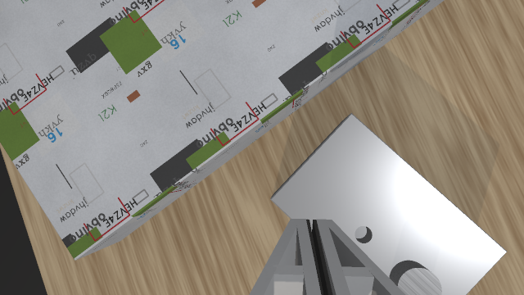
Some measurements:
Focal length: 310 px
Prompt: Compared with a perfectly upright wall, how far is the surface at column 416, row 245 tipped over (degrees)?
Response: 90

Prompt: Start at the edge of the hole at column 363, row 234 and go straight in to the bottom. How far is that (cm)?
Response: 1.0

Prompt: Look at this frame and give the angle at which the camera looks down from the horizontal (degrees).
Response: 84

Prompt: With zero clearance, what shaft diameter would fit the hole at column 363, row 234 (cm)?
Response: 0.8

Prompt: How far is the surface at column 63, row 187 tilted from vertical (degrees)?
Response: 90

